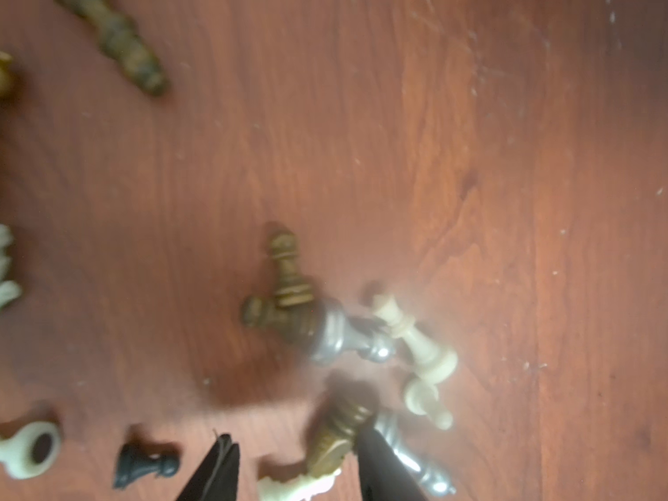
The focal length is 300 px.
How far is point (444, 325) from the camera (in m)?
0.141
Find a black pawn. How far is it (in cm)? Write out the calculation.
Position in the image: (135, 463)
Edges: (116, 465), (174, 474)
Size in pixels = sqrt((174 - 116)^2 + (474 - 465)^2) = 59 px
Real size ≈ 2.3 cm
Distance from the camera = focal length * real size / size in pixels = 300 * 2.3 / 59 = 11.7 cm
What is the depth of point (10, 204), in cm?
11.0
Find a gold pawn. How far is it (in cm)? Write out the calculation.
Position in the image: (332, 443)
Edges: (310, 475), (358, 399)
Size in pixels = sqrt((358 - 310)^2 + (475 - 399)^2) = 90 px
Real size ≈ 3.7 cm
Distance from the camera = focal length * real size / size in pixels = 300 * 3.7 / 90 = 12.3 cm
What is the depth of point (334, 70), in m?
0.119
